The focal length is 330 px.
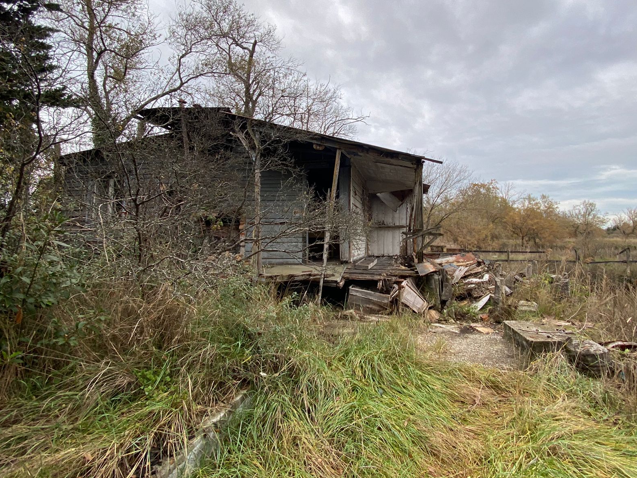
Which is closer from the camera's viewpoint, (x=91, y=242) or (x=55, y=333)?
(x=55, y=333)

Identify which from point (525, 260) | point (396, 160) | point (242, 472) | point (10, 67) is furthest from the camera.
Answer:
point (525, 260)

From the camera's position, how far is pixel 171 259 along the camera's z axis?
3.49 meters

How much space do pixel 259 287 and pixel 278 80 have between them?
23.2ft

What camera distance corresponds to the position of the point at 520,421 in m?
2.67

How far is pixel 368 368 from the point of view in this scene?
333 cm

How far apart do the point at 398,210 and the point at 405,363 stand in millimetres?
10518

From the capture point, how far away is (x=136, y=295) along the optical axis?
3.03 meters

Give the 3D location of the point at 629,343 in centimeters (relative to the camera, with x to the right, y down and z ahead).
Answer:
(360, 120, 351)

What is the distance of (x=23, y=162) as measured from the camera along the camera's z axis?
2270mm

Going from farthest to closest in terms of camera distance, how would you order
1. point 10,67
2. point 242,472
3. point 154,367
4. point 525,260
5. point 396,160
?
point 525,260
point 396,160
point 10,67
point 154,367
point 242,472

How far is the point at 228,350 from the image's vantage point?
9.70ft

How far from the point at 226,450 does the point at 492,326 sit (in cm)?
552

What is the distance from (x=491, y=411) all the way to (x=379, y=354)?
3.78ft

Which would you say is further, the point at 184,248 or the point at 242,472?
the point at 184,248

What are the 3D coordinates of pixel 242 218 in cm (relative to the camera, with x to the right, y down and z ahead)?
(-150, -46, 697)

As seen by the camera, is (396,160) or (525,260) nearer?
(396,160)

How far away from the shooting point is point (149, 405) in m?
2.38

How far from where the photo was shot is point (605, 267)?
14852mm

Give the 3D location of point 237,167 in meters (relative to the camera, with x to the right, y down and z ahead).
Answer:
(-1.92, -1.80, 8.24)

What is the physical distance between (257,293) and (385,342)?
160 centimetres

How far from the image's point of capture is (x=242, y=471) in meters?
2.24

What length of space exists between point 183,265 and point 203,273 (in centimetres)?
24
